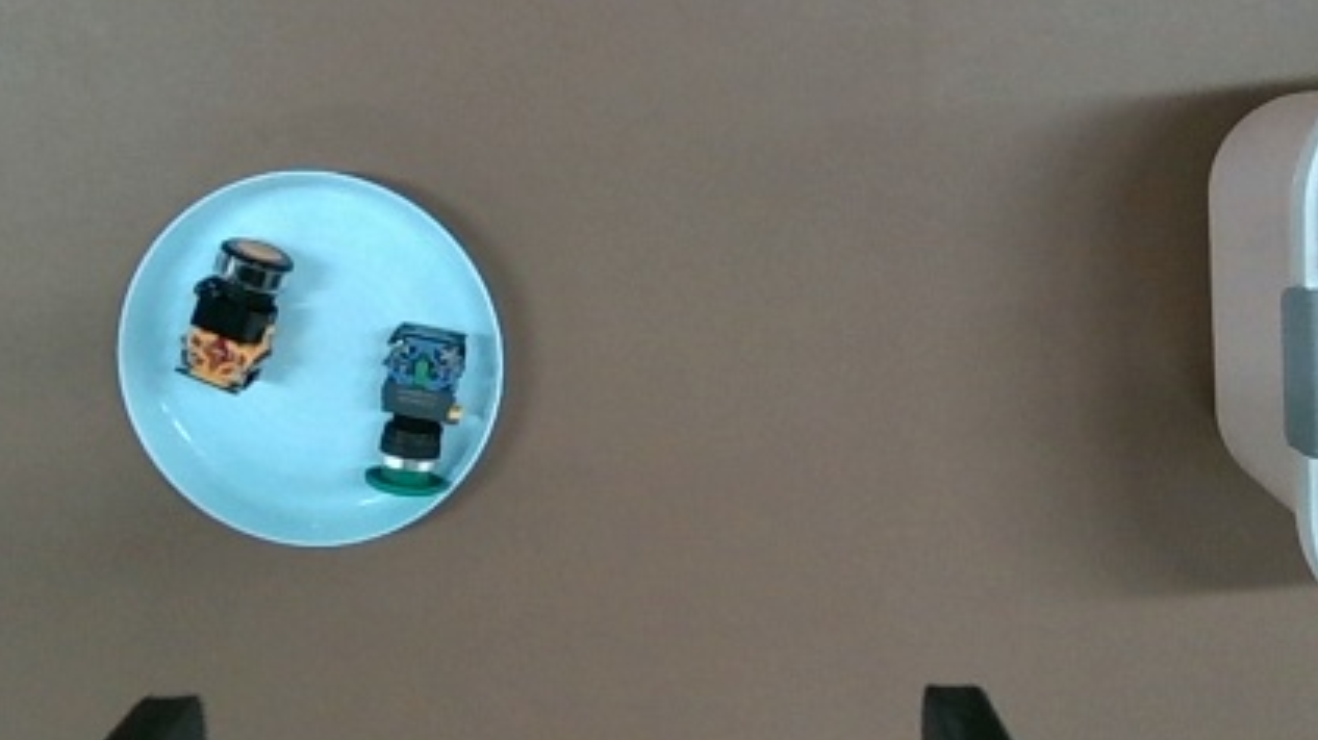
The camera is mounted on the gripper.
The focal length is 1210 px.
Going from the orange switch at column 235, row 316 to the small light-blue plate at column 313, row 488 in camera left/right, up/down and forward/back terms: 3 centimetres right, 9 centimetres down and 4 centimetres forward.
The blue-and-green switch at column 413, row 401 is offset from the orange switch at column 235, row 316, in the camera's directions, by 8 centimetres right, 4 centimetres down and 1 centimetre forward.
